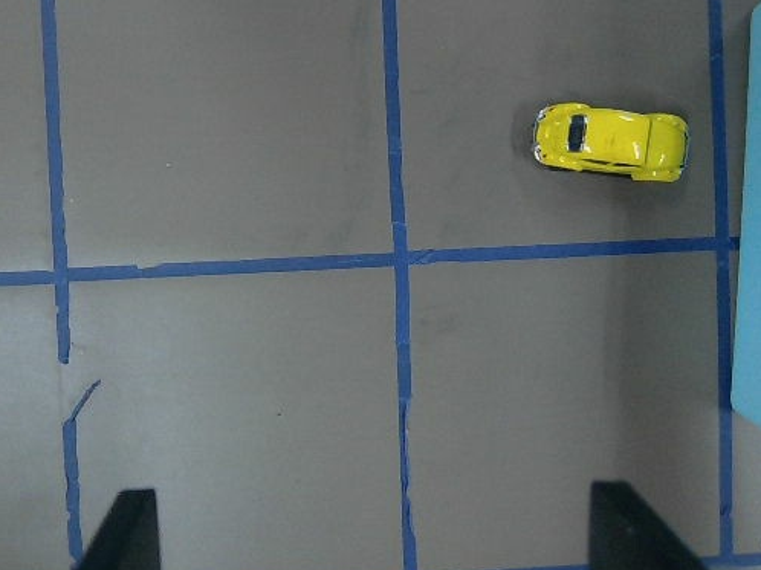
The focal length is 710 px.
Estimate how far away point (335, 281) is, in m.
0.52
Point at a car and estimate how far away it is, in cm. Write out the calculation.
Location: (612, 142)
Edge pixels: (533, 133), (686, 151)
Span in the image = √((686 − 533)² + (151 − 133)²) = 154 px
Physical span ≈ 10.3 cm
Depth = focal length × physical span ÷ span in the image = 710 × 10.3 ÷ 154 = 47.5 cm
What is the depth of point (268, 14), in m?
0.51
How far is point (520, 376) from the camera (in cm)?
52.3
